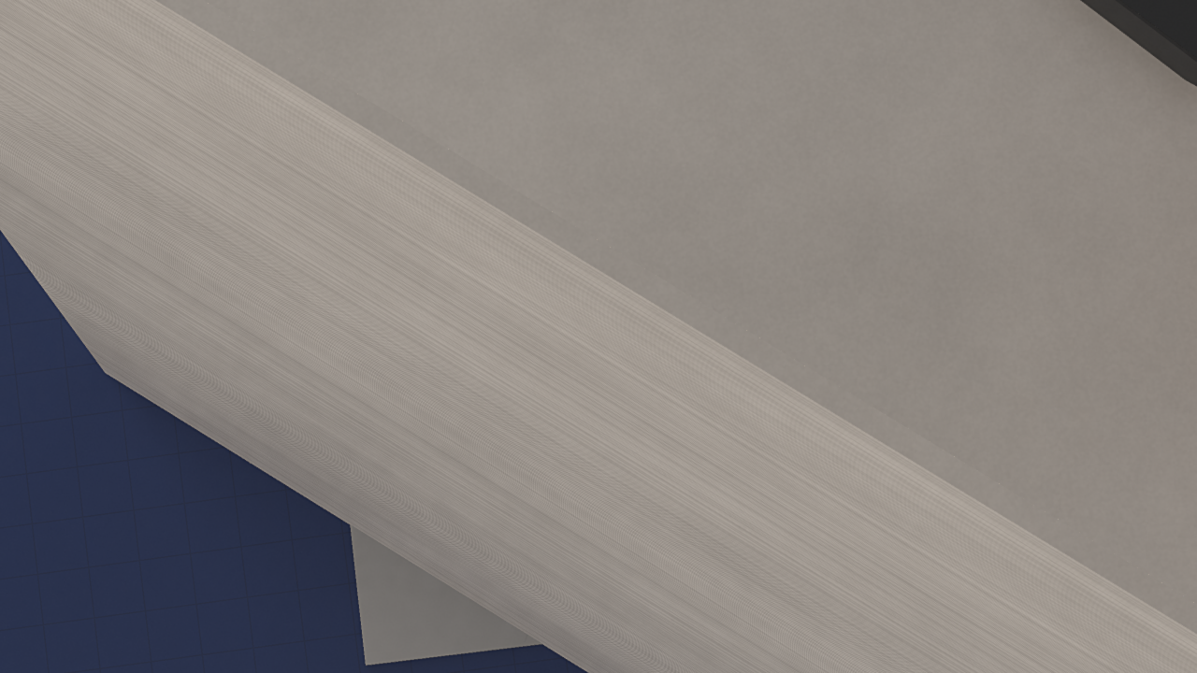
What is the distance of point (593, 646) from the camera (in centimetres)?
118.6

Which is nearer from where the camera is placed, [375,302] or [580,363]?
[580,363]

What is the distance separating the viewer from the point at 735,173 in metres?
0.610

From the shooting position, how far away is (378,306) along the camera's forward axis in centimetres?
78.4

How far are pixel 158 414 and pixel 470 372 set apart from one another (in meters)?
0.517

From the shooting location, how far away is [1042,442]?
0.602 m

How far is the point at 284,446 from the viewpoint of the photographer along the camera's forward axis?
117.1 centimetres

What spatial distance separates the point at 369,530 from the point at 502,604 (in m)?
0.059

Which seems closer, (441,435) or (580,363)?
(580,363)

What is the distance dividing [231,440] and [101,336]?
86mm

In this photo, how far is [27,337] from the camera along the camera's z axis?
1.301 meters

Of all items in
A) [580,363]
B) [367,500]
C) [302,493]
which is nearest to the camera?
[580,363]

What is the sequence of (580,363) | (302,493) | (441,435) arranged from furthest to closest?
(302,493), (441,435), (580,363)

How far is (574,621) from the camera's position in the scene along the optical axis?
114.8 cm

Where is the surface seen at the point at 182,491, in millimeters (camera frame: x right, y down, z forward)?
(-137, 51, 1292)

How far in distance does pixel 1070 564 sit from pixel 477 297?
0.142m

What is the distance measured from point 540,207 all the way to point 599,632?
1.760ft

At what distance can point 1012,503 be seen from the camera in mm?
601

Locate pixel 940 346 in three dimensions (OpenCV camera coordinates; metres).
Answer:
(0.053, 0.002, 0.605)

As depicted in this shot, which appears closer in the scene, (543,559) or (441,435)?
(441,435)

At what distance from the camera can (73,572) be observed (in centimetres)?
128.7

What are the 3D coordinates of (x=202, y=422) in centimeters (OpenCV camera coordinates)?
(-12.7, 2.7, 125.7)

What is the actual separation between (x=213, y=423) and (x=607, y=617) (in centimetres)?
20.6
